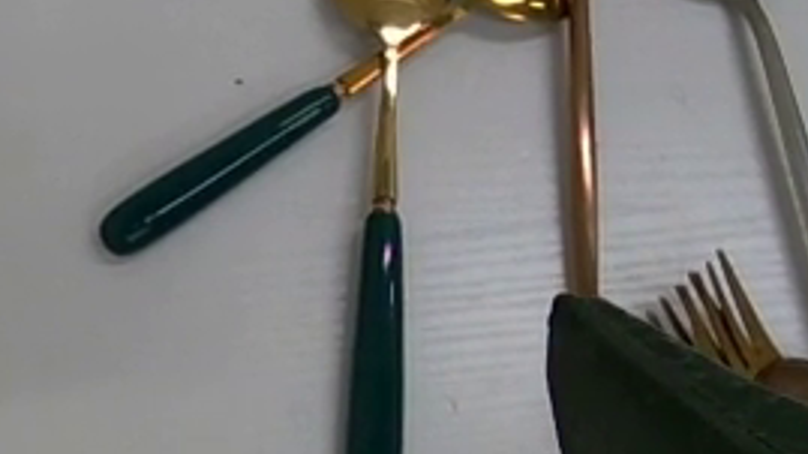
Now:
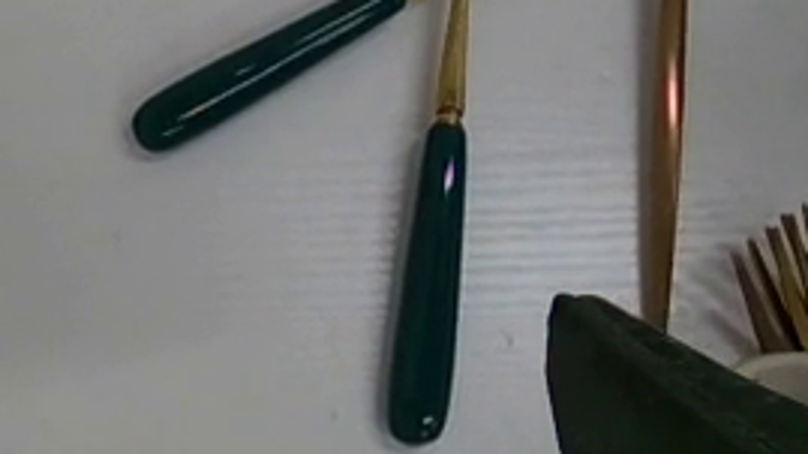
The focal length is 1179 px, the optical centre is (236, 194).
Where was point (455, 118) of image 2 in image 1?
[389, 207]
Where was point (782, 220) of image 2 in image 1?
[690, 278]
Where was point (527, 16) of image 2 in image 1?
[450, 108]
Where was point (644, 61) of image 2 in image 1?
[559, 142]
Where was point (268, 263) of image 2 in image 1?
[229, 348]
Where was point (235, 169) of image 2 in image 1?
[195, 265]
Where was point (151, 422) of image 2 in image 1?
out of view
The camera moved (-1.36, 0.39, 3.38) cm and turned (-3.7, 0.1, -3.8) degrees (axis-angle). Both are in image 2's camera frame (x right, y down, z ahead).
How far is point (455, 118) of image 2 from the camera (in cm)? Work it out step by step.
Same point in image 1: (389, 207)
Lens distortion: small
Corrected for the turn = (389, 207) rotated by (3.7, -0.1, 3.8) degrees = (388, 141)
Shift in x = 388 − 455 = -67 px
Pixels from centre = 388 − 236 = 152 px
Depth = (focal length × move right − pixels from centre × move ahead) / shift = (1179 × (-1.36) − 152 × 3.38) / (-67) = (-1603.44 − 513.76) / (-67) = -2117.2 / (-67) = 31.6 cm
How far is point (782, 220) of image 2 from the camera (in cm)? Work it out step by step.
Same point in image 1: (690, 278)
Lens distortion: small
Corrected for the turn = (690, 278) rotated by (3.7, -0.1, 3.8) degrees = (682, 231)
Shift in x = 682 − 782 = -100 px
Pixels from centre = 682 − 236 = 446 px
Depth = (focal length × move right − pixels from centre × move ahead) / shift = (1179 × (-1.36) − 446 × 3.38) / (-100) = (-1603.44 − 1507.48) / (-100) = -3110.92 / (-100) = 31.1 cm
